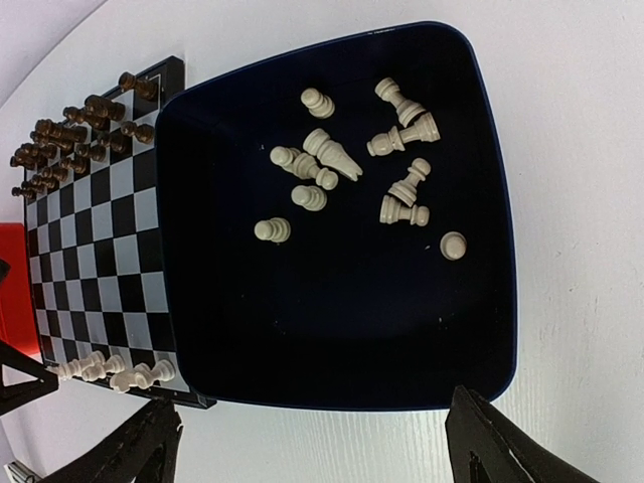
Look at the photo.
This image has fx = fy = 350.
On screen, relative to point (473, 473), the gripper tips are higher.
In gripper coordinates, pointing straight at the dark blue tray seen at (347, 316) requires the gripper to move down.
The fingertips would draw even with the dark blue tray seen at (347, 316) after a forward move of 10.8 cm.
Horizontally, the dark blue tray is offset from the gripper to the right.
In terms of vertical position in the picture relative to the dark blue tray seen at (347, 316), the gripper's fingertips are further down.
